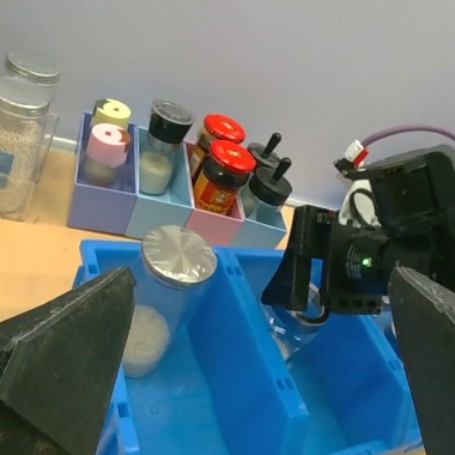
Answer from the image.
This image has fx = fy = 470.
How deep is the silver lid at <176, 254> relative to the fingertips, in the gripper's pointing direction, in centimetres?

15.5

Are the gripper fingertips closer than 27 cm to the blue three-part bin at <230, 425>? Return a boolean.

false

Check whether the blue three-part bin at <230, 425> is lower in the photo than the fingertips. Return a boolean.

true

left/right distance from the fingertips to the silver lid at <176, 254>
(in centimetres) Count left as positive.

+8.3

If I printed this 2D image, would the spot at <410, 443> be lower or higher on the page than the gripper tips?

lower

